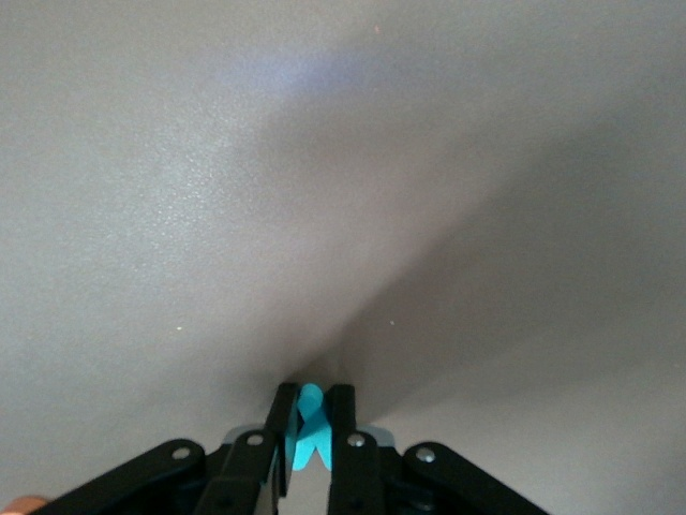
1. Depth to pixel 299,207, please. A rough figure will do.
14 centimeters, roughly.
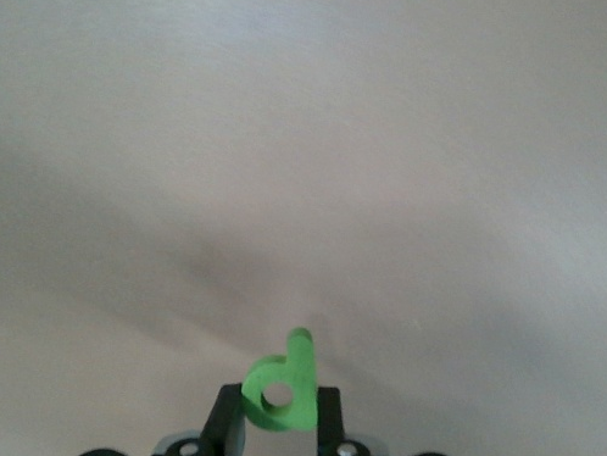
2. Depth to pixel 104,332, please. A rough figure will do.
20 centimeters, roughly.
